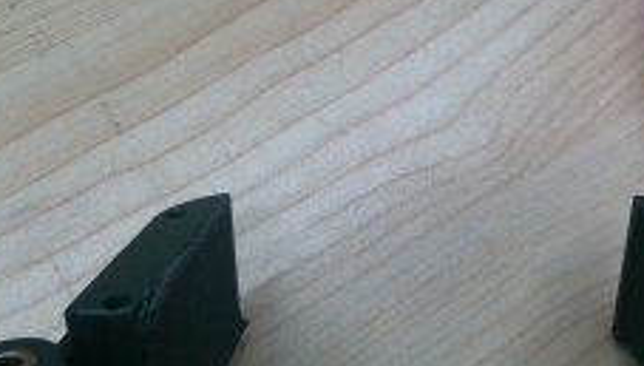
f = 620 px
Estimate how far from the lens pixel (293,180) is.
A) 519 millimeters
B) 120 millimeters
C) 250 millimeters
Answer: B) 120 millimeters
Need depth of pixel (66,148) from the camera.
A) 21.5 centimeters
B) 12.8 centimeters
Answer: B) 12.8 centimeters
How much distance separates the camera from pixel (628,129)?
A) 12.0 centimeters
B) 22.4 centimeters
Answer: A) 12.0 centimeters
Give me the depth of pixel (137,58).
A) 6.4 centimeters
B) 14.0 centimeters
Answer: B) 14.0 centimeters
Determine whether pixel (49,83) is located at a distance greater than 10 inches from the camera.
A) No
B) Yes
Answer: A) No
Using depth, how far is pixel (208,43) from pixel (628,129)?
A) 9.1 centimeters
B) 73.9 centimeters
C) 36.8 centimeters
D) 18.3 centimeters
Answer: A) 9.1 centimeters
